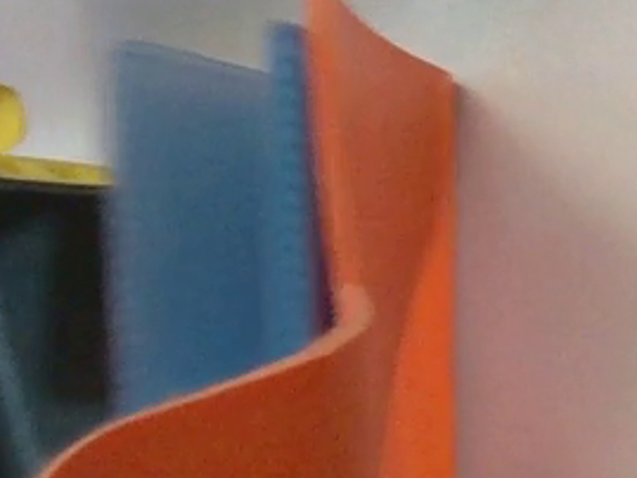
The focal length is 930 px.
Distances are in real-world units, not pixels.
I'd like to know the distance between pixel [444, 110] and pixel [107, 1].
16.9 cm
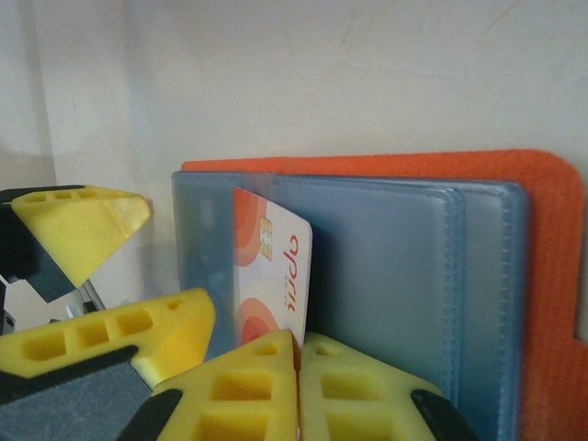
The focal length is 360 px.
I'd like to know the distance between pixel [197, 314] and pixel [351, 312].
6.0 cm
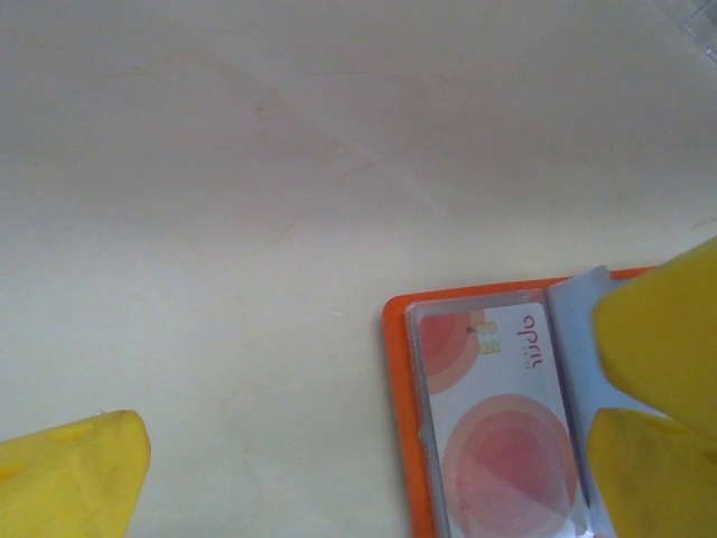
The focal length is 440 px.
I'd like to know the distance between pixel [472, 295] and pixel [555, 382].
4.5 cm
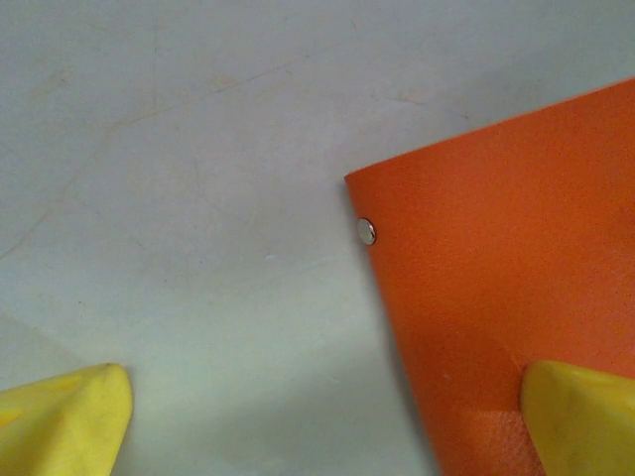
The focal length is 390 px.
I'd like to know the distance between pixel [107, 343] and pixel [25, 223].
3.4 cm
